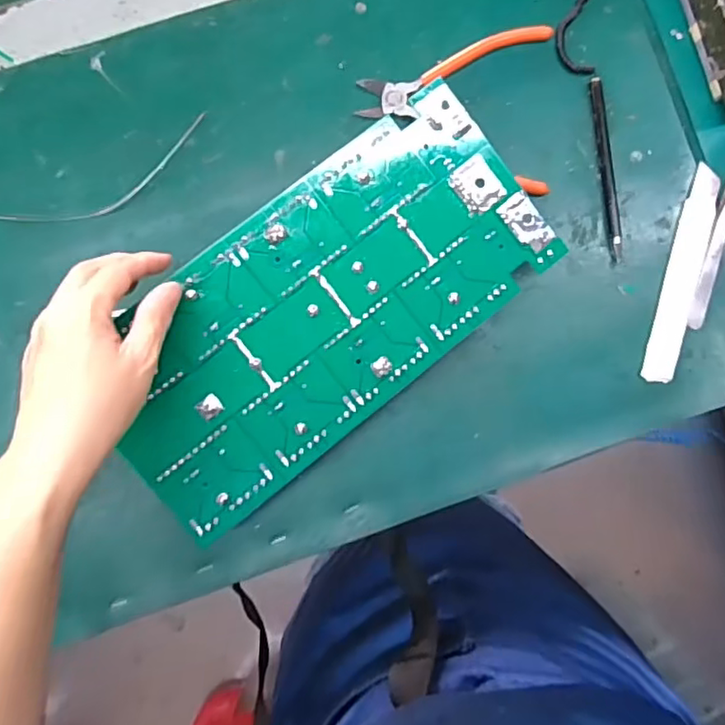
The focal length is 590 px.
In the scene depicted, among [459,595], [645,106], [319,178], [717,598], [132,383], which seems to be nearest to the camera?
[132,383]

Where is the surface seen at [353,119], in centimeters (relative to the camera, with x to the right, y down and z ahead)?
(-0.6, -17.8, 40.8)

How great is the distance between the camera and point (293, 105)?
412 millimetres

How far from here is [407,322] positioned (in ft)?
1.214

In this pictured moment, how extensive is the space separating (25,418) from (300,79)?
0.279 m

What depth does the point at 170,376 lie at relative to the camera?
0.368 metres

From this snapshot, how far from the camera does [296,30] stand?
0.408 metres

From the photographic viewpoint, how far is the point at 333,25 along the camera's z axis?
40.5cm

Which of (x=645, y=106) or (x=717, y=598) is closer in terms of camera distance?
(x=645, y=106)

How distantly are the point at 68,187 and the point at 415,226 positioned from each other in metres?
0.255

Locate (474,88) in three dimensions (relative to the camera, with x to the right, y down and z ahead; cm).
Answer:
(8.2, -20.2, 40.0)

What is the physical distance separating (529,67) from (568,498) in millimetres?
965

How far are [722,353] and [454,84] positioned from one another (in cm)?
26.8

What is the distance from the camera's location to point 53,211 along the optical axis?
0.426m

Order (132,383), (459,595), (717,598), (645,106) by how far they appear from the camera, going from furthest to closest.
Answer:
(717,598) → (459,595) → (645,106) → (132,383)

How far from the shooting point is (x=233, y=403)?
0.374 meters

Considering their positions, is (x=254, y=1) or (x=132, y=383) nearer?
(x=132, y=383)

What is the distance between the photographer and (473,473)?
417mm

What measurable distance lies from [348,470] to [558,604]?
0.223 meters

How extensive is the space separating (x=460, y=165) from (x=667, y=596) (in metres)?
1.114

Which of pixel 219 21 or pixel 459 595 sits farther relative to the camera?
pixel 459 595

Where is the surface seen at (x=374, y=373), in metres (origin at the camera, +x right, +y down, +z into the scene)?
(0.009, 0.004, 0.374)

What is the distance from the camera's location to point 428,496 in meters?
0.422
